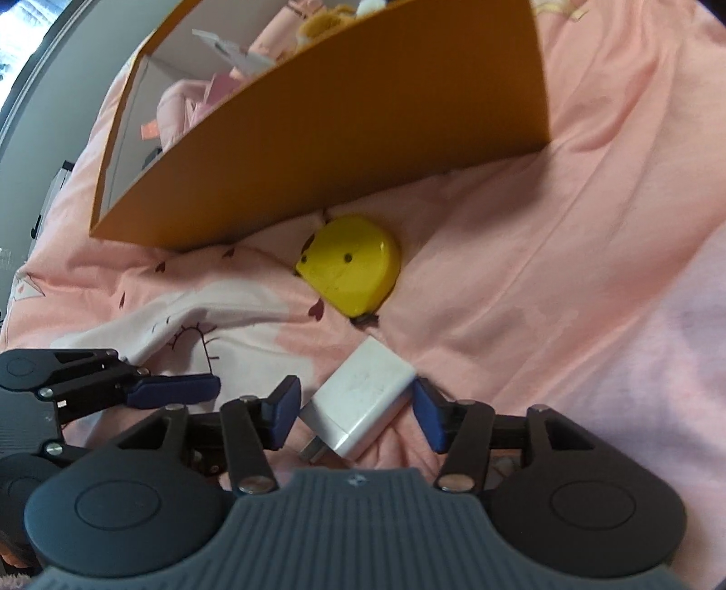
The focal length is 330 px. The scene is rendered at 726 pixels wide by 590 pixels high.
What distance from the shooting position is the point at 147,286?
23.8 centimetres

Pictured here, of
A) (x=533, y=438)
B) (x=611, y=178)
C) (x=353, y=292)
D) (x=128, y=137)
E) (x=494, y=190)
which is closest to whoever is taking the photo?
(x=533, y=438)

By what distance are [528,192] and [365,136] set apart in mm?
75

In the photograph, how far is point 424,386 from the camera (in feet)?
0.396

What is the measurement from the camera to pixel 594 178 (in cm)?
11.2

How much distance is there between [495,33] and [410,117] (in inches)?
2.14

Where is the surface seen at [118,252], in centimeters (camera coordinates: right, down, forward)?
(-19.9, -4.5, 23.1)

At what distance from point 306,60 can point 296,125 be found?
3.6cm

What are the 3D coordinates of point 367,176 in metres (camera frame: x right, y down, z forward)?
(0.005, -0.069, 0.173)

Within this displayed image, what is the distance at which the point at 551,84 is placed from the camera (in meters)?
0.128

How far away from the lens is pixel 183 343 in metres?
0.195

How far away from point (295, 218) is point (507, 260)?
142 millimetres

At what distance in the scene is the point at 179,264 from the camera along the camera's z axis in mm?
245

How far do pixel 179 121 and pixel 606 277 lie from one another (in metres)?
0.251

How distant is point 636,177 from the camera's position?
90 millimetres

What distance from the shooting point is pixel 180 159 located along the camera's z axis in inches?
5.12

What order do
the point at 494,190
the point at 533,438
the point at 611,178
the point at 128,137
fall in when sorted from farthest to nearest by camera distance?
the point at 128,137 > the point at 494,190 > the point at 611,178 > the point at 533,438

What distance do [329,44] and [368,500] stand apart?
0.118 metres

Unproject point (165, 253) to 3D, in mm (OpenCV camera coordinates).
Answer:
(-162, -45, 253)

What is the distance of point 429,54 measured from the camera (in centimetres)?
8.8

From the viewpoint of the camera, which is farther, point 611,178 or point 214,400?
point 214,400

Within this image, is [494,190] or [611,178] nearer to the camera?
[611,178]

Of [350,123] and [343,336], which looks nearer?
[350,123]
